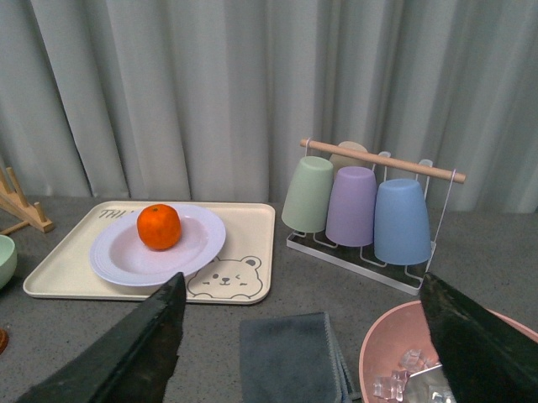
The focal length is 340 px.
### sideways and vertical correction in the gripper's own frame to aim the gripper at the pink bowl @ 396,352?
13.0 centimeters to the right and 25.1 centimeters down

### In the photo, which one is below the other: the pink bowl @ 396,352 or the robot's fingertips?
the pink bowl @ 396,352

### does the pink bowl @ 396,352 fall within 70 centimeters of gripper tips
yes

